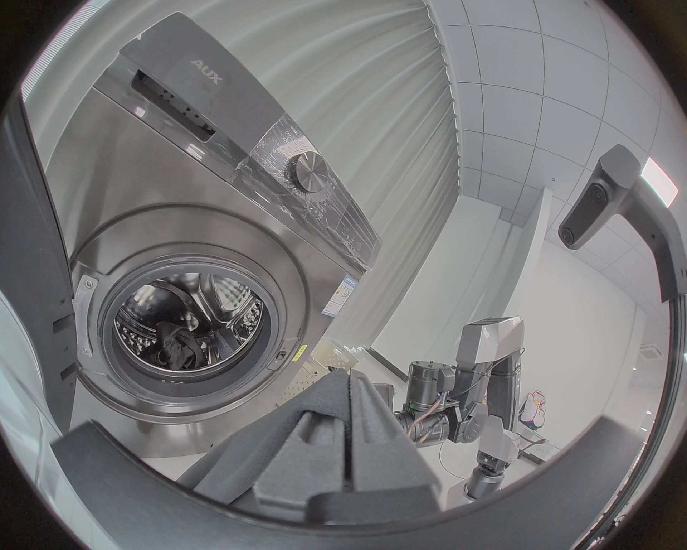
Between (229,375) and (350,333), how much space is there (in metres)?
1.71

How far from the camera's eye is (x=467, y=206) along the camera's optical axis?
2.44 metres

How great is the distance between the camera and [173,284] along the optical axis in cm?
40.0

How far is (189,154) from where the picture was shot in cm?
14.0

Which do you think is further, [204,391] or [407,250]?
[407,250]

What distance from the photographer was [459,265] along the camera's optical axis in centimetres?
233.6

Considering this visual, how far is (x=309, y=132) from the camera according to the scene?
712 mm

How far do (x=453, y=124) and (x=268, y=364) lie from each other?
8.392 ft

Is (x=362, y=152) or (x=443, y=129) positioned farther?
(x=443, y=129)

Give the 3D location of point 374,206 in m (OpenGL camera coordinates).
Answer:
(0.218, 0.475, -1.244)

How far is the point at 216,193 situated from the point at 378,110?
3.809ft

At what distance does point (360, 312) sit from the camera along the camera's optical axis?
1878 mm

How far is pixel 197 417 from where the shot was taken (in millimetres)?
285

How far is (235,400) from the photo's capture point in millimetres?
360

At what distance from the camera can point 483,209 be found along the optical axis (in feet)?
7.63

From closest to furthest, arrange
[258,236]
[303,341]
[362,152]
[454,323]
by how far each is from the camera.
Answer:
[258,236]
[303,341]
[362,152]
[454,323]

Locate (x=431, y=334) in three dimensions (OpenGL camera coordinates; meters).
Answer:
(1.183, -0.808, -2.283)

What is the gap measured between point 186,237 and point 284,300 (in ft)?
0.68

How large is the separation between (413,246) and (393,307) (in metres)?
0.92

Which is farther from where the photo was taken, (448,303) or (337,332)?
(448,303)

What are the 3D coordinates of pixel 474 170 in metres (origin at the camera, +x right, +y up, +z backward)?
(1.742, 1.384, -1.942)

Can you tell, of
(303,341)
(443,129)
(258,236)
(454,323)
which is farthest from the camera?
(454,323)

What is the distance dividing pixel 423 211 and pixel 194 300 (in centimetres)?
201.2
